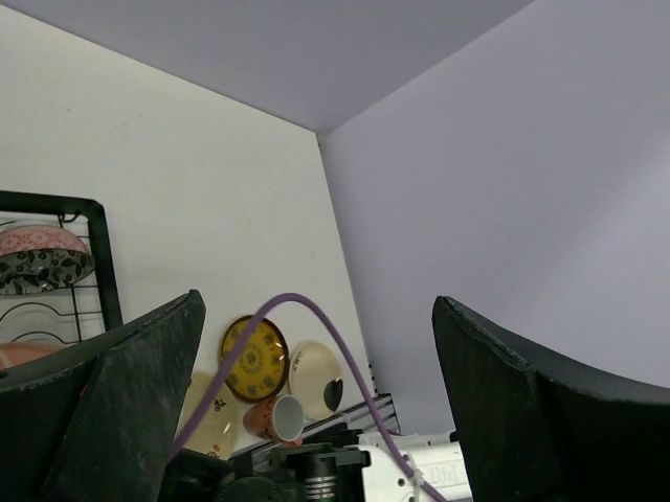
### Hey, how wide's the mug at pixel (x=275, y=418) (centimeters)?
roughly 6.1 centimeters

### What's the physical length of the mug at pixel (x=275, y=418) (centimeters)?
Maybe 10.0 centimeters.

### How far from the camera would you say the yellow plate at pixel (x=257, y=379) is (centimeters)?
It's roughly 71.6 centimeters from the lens.

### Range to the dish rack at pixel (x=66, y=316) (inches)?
It's 20.6 inches away.

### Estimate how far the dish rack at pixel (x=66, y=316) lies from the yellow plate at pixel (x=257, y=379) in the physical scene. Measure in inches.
12.5 inches or so.

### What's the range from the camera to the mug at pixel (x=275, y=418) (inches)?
Approximately 25.1 inches.

